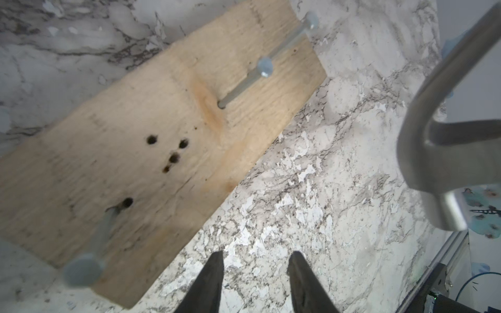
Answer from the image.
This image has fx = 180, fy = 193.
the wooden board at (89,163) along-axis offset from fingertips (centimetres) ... 0.8
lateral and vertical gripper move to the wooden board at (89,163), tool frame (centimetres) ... 7.4 to the left, 5.1 up
